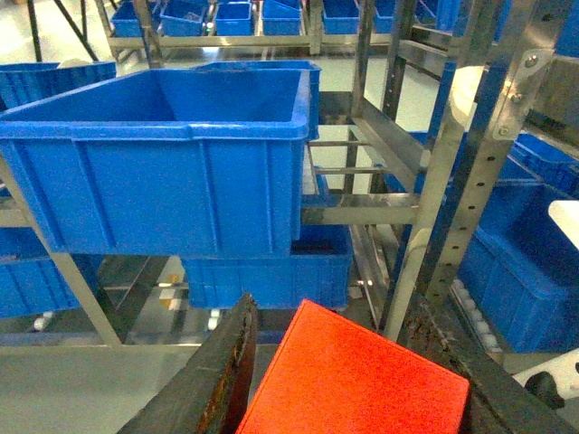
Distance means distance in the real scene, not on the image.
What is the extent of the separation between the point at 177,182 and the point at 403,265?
18.52 inches

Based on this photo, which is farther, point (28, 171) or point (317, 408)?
point (28, 171)

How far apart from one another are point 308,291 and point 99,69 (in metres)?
0.882

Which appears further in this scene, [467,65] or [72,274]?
[72,274]

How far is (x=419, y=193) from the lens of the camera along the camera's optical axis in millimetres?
628

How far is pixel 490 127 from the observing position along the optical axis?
0.548 metres

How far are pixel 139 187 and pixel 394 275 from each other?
53.6 centimetres

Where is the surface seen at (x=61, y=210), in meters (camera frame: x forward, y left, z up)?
(0.426, 0.279, 0.019)

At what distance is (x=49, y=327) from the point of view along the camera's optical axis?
0.928m

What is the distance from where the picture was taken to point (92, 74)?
102.4cm

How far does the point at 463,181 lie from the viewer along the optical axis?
2.039 ft

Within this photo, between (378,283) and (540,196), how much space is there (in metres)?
0.511

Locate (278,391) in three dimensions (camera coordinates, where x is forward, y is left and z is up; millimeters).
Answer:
(66, 4, -30)

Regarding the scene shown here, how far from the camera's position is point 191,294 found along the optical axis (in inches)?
36.63

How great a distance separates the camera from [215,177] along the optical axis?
393mm

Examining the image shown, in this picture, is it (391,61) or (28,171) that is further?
(391,61)

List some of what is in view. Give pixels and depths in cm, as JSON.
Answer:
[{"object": "magnetic block", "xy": [354, 380], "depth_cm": 6.7}]

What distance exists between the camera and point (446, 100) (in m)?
0.497
